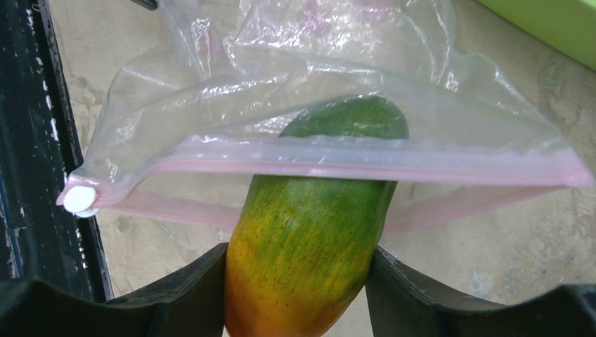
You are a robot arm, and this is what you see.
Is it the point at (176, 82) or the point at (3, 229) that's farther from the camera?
point at (3, 229)

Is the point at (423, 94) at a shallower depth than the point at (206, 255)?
No

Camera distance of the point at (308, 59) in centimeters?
19.5

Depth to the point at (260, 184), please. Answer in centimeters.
11.6

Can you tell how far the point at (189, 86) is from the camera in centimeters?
21.8

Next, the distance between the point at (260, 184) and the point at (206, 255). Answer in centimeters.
3.4

